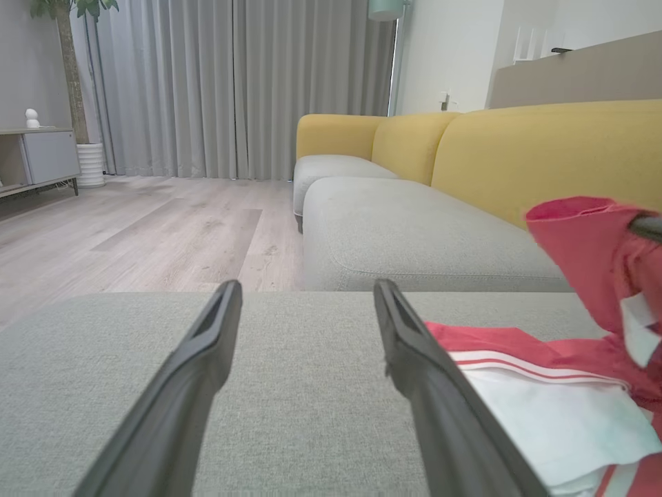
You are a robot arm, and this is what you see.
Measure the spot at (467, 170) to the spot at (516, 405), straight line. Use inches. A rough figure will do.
48in.
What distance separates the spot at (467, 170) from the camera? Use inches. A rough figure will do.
52in.
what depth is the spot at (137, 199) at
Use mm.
2426mm.
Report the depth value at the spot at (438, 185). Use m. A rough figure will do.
1.58m.
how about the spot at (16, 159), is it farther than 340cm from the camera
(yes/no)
No.
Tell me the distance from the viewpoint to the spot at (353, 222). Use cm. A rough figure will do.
83cm.
